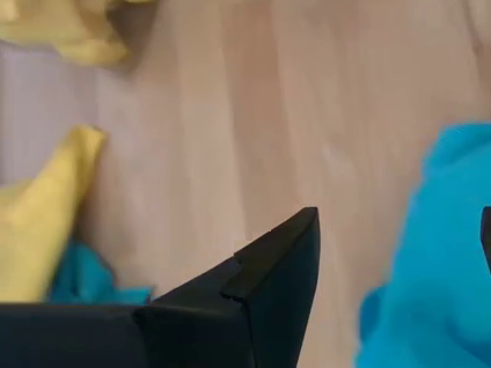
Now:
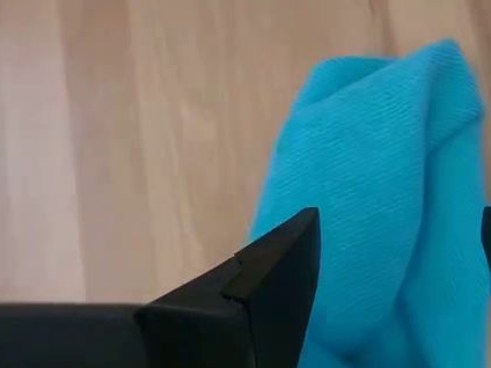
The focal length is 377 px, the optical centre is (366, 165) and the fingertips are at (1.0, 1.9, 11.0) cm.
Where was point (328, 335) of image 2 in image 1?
[466, 333]
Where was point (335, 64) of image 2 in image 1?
[458, 131]
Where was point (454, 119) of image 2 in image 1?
out of view
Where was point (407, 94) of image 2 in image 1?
out of view
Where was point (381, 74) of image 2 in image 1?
out of view
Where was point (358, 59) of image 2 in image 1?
[475, 125]
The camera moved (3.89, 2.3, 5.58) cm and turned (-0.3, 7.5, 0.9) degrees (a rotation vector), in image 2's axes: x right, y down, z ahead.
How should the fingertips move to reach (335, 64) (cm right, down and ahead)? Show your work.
Same point in image 1: (458, 131)
Lens distortion: small
Without the rotation = (458, 131) rotated by (0.3, -7.5, -0.9) degrees = (407, 129)
Disparity in x = 407 - 335 = 72 px
Pixels from centre = 407 - 366 = 41 px
Depth = (focal length · move right - pixels from centre · move ahead) / disparity = (377 · 3.89 - 41 · 5.58) / 72 = (1466.53 - 228.78) / 72 = 1237.75 / 72 = 17.2 cm
Right of the camera = (x - centre x) · depth / focal length = (335 - 366) · 17.2 / 377 = -1.4 cm
Down from the camera = (y - centre y) · depth / focal length = (64 - 165) · 17.2 / 377 = -4.6 cm
From the fingertips = (right, down, depth) - fingertips = (-1.4, -4.6, 17.2) - (1.0, 1.9, 11.0) = (-2.4, -6.5, 6.2) cm
Would closing now pinch that exact spot? no
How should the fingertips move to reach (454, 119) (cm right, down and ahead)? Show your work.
Same point in image 1: out of view, so can't triangulate
Depth ≈ 15.7 cm
Right of the camera = (x - centre x) · depth / focal length = (454 - 366) · 15.7 / 377 = 3.7 cm
Down from the camera = (y - centre y) · depth / focal length = (119 - 165) · 15.7 / 377 = -1.9 cm
From the fingertips = (right, down, depth) - fingertips = (3.7, -1.9, 15.7) - (1.0, 1.9, 11.0) = (2.7, -3.8, 4.7) cm
Would closing now pinch that exact spot? no
